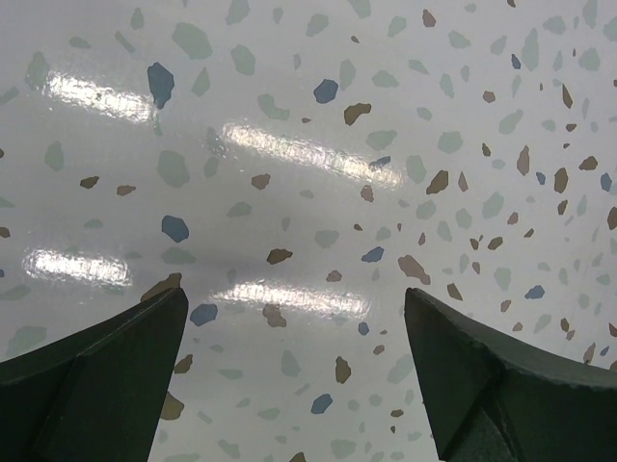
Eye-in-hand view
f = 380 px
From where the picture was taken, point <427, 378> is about 12 centimetres away.
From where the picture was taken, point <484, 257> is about 27 centimetres away.
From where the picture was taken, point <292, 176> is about 22 centimetres away.
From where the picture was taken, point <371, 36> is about 22 centimetres away.
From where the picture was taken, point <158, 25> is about 18 centimetres away.
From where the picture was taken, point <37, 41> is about 17 centimetres away.
